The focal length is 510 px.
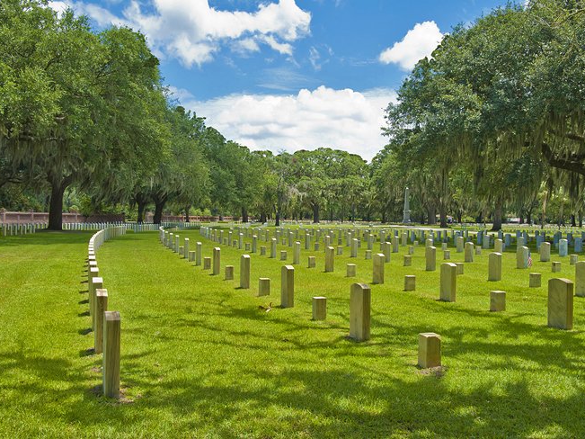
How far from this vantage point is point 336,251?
20.3 m

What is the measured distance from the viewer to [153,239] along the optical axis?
28.2m

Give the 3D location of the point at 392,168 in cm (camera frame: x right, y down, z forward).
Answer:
(1113, -566, 5674)

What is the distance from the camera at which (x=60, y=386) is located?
187 inches

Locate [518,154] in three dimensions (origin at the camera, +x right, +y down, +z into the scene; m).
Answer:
(10.93, -3.16, 24.53)

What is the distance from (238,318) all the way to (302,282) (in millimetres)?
4071

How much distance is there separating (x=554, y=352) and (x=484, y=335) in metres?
0.97

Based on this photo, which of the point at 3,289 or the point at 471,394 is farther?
the point at 3,289

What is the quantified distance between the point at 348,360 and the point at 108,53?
22.6 m

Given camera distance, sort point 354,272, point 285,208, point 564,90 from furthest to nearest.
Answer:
point 285,208 → point 564,90 → point 354,272

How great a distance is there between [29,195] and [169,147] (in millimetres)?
32379

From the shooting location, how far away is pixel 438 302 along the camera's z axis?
362 inches

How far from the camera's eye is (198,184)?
40.3 meters

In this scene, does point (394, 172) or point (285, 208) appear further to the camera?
point (285, 208)

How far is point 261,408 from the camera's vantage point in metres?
4.25

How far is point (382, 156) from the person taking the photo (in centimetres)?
7498

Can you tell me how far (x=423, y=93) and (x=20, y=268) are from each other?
2162cm

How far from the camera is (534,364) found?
5.40 m

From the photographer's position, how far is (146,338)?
6.58 meters

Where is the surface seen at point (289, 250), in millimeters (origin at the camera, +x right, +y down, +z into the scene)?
(-108, 1286, 21195)

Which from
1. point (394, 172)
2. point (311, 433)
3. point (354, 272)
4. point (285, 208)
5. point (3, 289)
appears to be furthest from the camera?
point (285, 208)

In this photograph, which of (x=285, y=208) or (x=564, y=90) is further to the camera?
(x=285, y=208)

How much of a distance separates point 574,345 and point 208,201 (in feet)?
154
